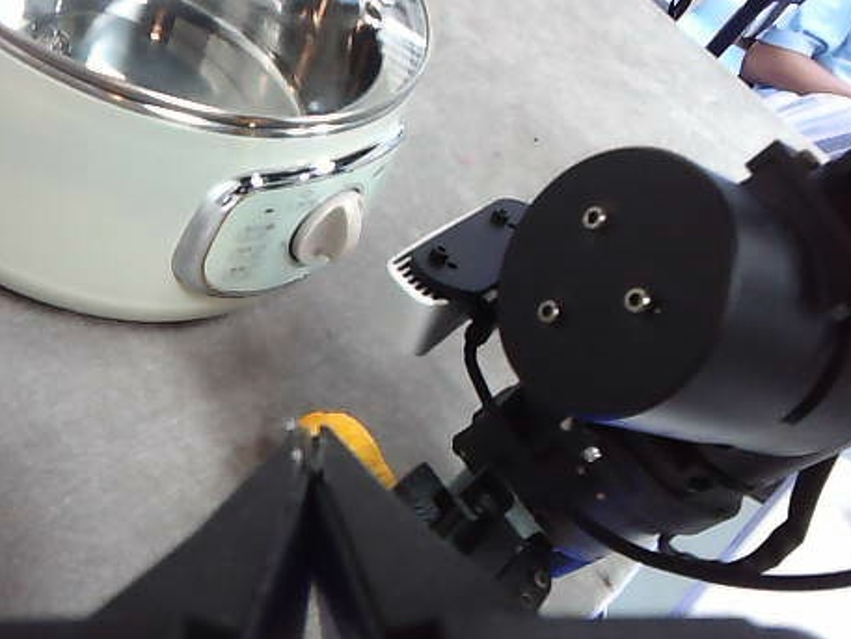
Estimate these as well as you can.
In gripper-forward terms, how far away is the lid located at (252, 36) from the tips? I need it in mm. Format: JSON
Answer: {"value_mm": 366}
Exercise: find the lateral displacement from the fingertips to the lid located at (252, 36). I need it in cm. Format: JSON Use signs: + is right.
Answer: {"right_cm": -3.2}
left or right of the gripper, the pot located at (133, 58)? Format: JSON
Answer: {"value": "left"}
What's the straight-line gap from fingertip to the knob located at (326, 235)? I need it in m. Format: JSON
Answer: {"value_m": 0.246}
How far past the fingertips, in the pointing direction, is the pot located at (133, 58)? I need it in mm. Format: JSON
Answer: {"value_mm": 358}
